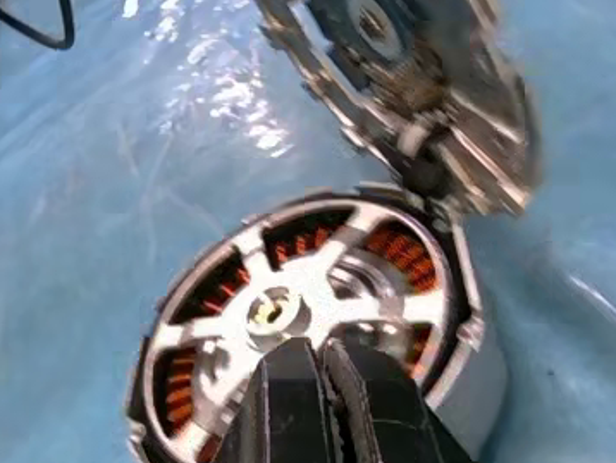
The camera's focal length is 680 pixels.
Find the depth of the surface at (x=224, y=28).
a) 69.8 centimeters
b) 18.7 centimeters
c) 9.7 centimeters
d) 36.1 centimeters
d) 36.1 centimeters

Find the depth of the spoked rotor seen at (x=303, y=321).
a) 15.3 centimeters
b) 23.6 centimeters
a) 15.3 centimeters

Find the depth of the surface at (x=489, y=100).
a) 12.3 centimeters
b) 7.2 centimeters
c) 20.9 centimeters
a) 12.3 centimeters

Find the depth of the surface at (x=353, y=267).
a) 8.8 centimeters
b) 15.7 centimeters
b) 15.7 centimeters

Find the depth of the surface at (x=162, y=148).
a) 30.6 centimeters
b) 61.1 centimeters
a) 30.6 centimeters

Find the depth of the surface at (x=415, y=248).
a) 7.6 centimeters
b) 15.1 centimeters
b) 15.1 centimeters

